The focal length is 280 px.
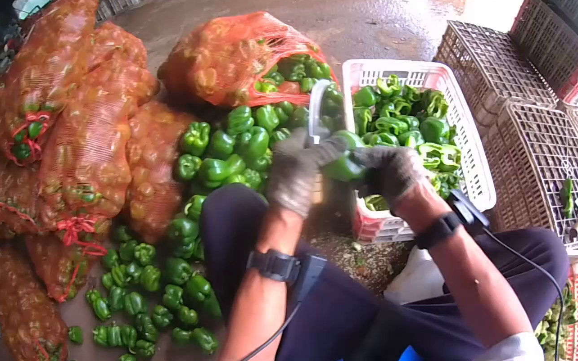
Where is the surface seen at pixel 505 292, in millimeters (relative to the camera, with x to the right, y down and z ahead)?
(252, 126, 232)

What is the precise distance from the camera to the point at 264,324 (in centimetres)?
31.1

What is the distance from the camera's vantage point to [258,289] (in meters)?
0.32

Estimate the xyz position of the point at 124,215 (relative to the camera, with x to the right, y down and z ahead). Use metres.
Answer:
(-0.569, 0.093, 0.825)

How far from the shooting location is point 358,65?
771mm

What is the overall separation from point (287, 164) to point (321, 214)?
547mm

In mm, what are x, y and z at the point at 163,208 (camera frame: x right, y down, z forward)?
(-407, 76, 823)

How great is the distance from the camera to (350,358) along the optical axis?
1.056 ft

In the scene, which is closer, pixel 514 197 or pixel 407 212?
pixel 407 212

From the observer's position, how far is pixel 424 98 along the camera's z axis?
78.2cm

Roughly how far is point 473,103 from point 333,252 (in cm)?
75.4

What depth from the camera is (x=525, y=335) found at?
193 mm

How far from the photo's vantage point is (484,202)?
0.56 meters

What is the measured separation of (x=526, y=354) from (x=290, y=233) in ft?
1.06

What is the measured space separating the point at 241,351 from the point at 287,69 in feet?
2.85

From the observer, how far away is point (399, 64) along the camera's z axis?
2.513ft

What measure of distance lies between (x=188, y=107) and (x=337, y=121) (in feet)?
1.86

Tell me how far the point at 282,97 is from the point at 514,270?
0.76m

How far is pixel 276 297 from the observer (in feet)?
1.08

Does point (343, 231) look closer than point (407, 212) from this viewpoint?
No
